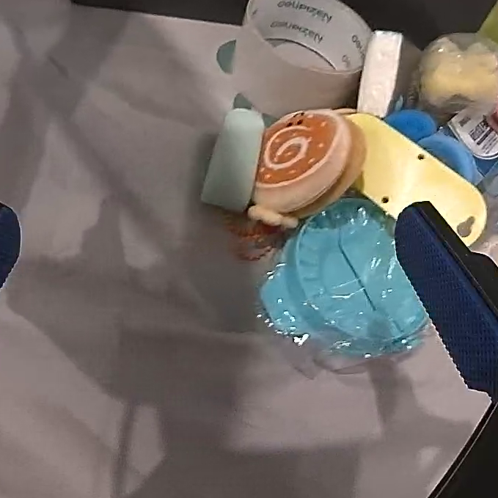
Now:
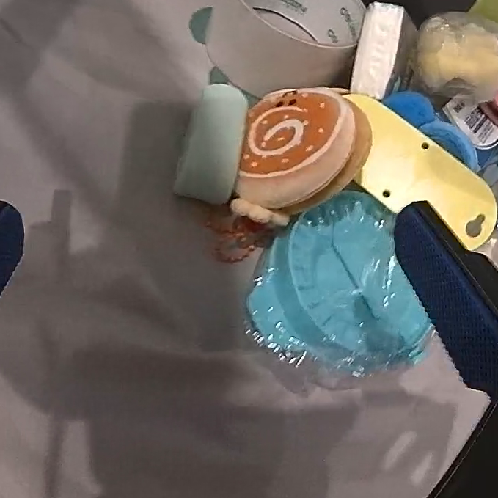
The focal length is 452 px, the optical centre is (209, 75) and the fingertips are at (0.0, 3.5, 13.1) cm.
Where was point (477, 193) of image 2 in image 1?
[467, 199]
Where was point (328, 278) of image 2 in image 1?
[333, 273]
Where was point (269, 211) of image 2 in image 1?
[280, 215]
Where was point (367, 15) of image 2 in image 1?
[370, 43]
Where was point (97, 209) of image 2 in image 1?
[135, 216]
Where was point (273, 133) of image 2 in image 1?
[284, 149]
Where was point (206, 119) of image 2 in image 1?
[227, 139]
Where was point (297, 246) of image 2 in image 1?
[304, 244]
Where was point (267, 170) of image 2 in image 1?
[278, 180]
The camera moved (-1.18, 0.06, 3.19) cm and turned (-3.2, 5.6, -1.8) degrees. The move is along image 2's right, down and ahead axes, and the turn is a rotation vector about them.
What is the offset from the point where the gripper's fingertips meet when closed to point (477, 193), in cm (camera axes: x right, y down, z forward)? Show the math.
In image 1: (467, 199)
Lens distortion: significant, but it mostly cancels in the depth
Corrected for the turn = (467, 199) rotated by (3.2, -5.6, 1.8) degrees = (405, 174)
Parallax in x = 405 - 477 = -72 px
Pixels from centre = 405 - 209 = 196 px
Depth = (focal length * move right - pixels from centre * move ahead) / parallax = (452 * (-1.18) - 196 * 3.19) / (-72) = (-533.36 - 625.24) / (-72) = -1158.6 / (-72) = 16.1 cm
Right of the camera: about 11.2 cm
Down from the camera: about 5.0 cm
From the fingertips = (right, down, depth) - fingertips = (11.2, 5.0, 16.1) - (0.0, 3.5, 13.1) = (11.2, 1.5, 3.0) cm
If I closed now, would that point be between the fingertips? no
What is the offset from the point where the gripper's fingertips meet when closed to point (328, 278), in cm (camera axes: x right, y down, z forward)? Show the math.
In image 1: (333, 273)
Lens distortion: significant, but it mostly cancels in the depth
Corrected for the turn = (333, 273) rotated by (3.2, -5.6, 1.8) degrees = (279, 243)
Parallax in x = 279 - 328 = -49 px
Pixels from centre = 279 - 209 = 70 px
Depth = (focal length * move right - pixels from centre * move ahead) / parallax = (452 * (-1.18) - 70 * 3.19) / (-49) = (-533.36 - 223.3) / (-49) = -756.66 / (-49) = 15.4 cm
Right of the camera: about 4.5 cm
Down from the camera: about 7.7 cm
From the fingertips = (right, down, depth) - fingertips = (4.5, 7.7, 15.4) - (0.0, 3.5, 13.1) = (4.5, 4.2, 2.3) cm
If I closed now, would that point be between the fingertips? no
